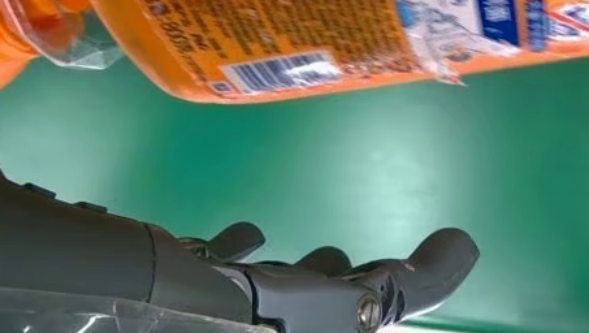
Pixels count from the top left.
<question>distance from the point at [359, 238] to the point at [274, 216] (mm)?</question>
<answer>66 mm</answer>
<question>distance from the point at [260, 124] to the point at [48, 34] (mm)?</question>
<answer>133 mm</answer>
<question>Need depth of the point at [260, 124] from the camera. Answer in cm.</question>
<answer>31.2 cm</answer>
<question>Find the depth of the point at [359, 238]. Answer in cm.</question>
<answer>42.4 cm</answer>
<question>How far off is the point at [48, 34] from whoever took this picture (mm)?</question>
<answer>201 mm</answer>
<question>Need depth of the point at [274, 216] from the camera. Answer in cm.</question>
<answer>42.1 cm</answer>
